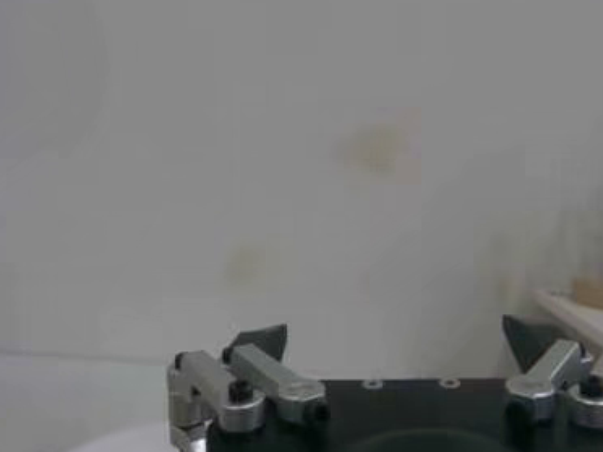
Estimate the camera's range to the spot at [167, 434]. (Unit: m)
0.543 m

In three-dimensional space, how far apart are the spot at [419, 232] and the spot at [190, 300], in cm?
32.4 cm

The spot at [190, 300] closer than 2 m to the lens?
yes

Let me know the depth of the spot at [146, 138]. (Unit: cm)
71.4 cm

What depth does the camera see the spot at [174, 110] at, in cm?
70.8 cm

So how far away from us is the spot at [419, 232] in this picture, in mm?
741 mm

